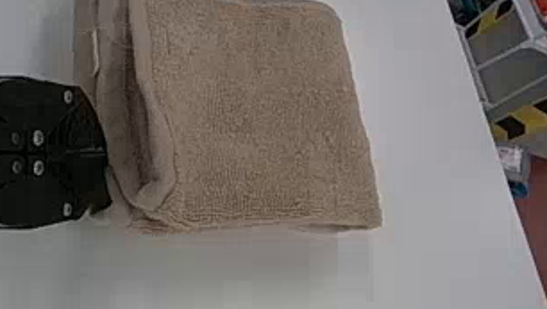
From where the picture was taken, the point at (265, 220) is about 21.8 cm away.
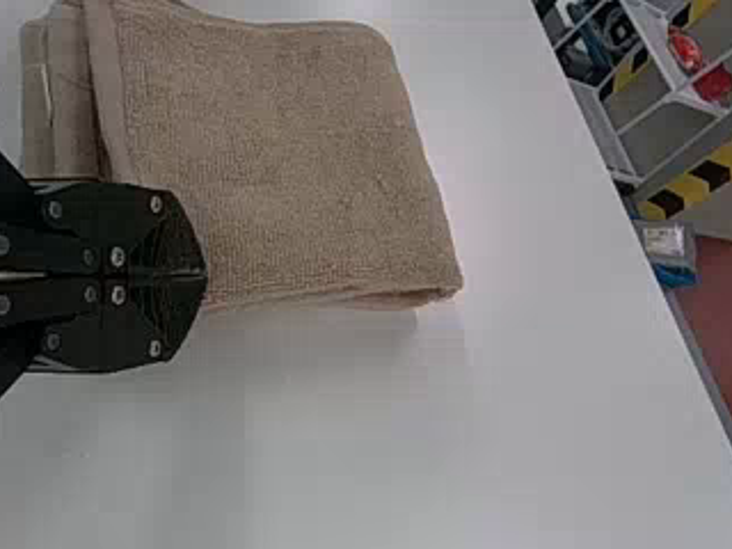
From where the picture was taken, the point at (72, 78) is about 22.0 cm away.
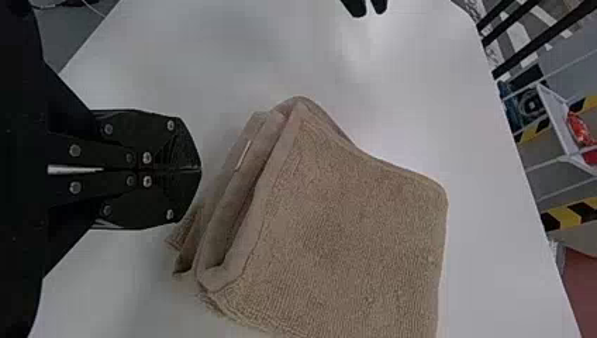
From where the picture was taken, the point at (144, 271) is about 19.5 cm away.
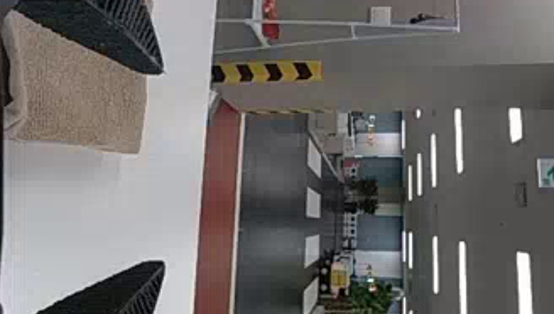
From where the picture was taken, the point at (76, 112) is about 33.0 cm away.
